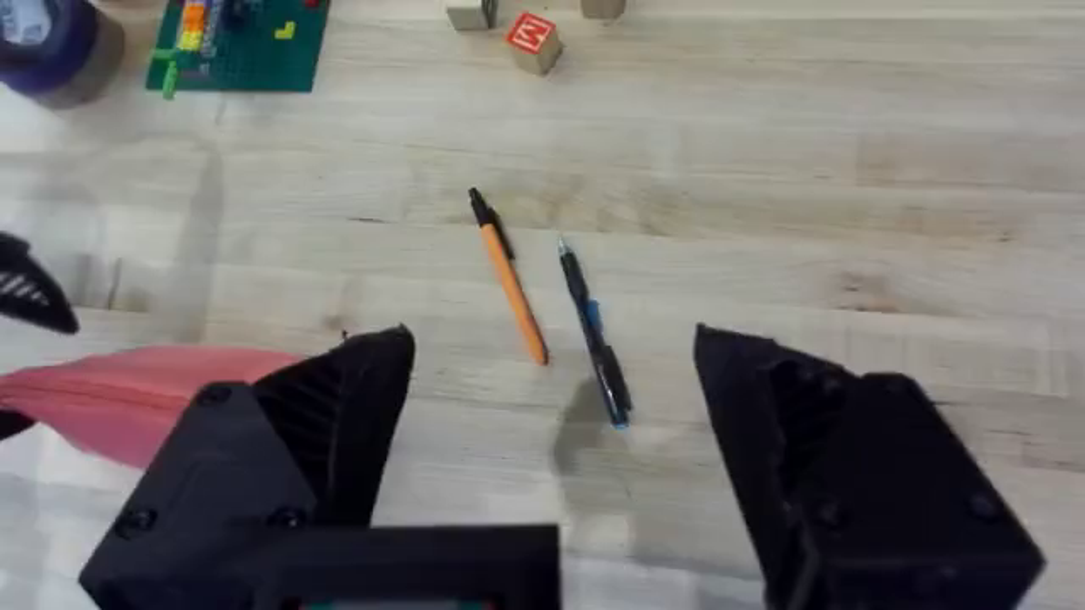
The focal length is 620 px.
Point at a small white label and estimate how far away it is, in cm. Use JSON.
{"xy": [36, 27], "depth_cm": 50.9}
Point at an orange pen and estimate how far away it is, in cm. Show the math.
Position in the image: (495, 239)
Endpoints: (473, 188), (546, 363)
Size in the image = √((546 − 473)² + (363 − 188)²) = 190 px
Real size ≈ 14.7 cm
Depth = focal length × real size ÷ size in the image = 620 × 14.7 ÷ 190 = 48.0 cm
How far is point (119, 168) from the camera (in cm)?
54.1
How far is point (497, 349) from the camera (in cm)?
45.1
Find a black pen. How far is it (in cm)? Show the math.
Position in the image: (604, 361)
Endpoints: (568, 247), (625, 425)
Size in the image = √((625 − 568)² + (425 − 247)²) = 187 px
Real size ≈ 13.3 cm
Depth = focal length × real size ÷ size in the image = 620 × 13.3 ÷ 187 = 44.1 cm
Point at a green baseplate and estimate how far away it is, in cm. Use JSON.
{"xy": [258, 61], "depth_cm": 54.0}
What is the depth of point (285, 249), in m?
0.497
